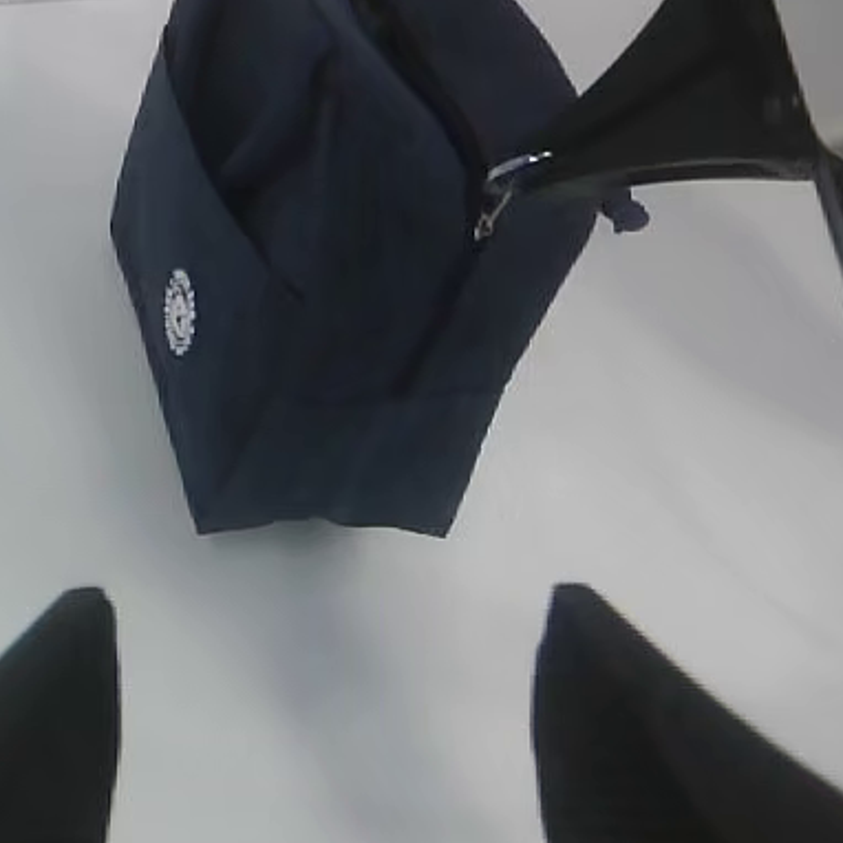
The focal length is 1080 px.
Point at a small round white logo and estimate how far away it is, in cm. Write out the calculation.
Location: (182, 310)
Opposite edges: (179, 270), (179, 356)
Span in the image = 356 - 270 = 86 px
Physical span ≈ 3.4 cm
Distance = focal length × physical span / span in the image = 1080 × 3.4 / 86 = 42.7 cm
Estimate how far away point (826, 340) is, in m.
0.689
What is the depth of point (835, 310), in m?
0.711
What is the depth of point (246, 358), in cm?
38.2
